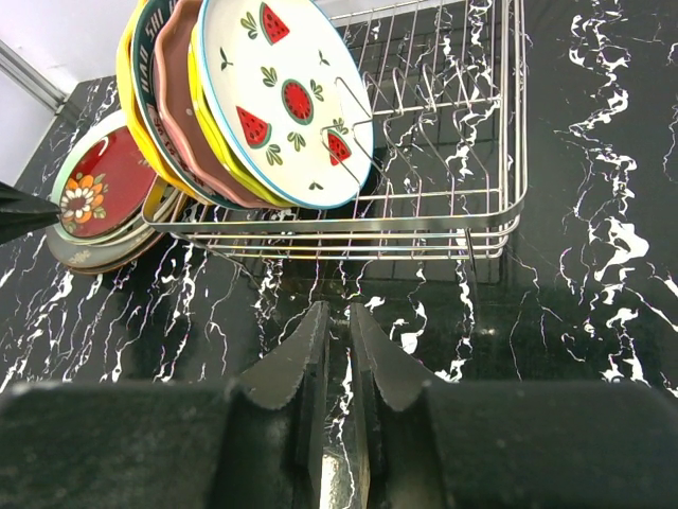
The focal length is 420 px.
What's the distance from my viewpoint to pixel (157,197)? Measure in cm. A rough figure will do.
~37 cm.

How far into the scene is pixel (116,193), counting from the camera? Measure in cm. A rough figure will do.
~49 cm.

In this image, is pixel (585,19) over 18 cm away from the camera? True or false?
True.

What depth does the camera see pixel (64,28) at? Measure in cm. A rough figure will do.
~67 cm.

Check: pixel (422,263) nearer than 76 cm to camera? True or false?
True.

